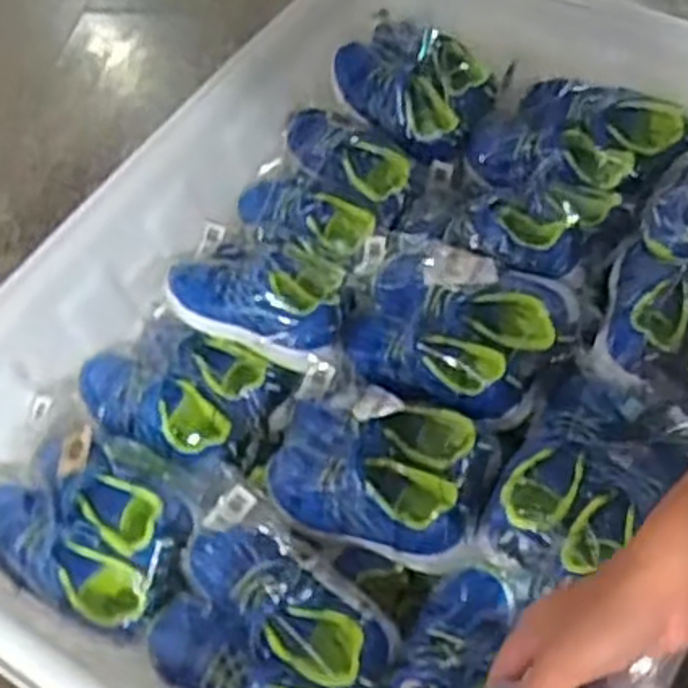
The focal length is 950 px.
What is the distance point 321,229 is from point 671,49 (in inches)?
18.67

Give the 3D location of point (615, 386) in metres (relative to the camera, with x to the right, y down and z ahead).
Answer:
(0.279, 0.043, 0.950)

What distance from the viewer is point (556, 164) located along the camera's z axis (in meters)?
1.096

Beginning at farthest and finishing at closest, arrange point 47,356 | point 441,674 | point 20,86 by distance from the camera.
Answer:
point 20,86 → point 47,356 → point 441,674

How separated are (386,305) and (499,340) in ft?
0.417

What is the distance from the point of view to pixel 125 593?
956 millimetres

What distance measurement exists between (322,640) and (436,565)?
0.407ft

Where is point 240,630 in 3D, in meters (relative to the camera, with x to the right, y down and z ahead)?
(-0.090, 0.255, 0.867)

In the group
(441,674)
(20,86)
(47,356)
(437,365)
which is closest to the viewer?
(441,674)

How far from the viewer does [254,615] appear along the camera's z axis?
34.13 inches

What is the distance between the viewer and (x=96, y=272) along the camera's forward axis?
1083 mm

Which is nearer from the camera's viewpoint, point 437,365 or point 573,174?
point 437,365

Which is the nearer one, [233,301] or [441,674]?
[441,674]

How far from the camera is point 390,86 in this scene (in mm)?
1173

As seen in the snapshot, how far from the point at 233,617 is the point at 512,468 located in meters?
0.288

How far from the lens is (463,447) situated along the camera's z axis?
94.8 centimetres

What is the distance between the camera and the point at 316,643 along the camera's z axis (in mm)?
876

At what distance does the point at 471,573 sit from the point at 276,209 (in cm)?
50.5

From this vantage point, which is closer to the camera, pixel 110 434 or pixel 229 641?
pixel 229 641

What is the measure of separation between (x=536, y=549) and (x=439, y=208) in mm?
465

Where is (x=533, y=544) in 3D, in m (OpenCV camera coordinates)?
(0.167, 0.177, 0.825)

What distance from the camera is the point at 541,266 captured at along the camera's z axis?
3.346ft

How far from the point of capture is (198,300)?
1068 millimetres
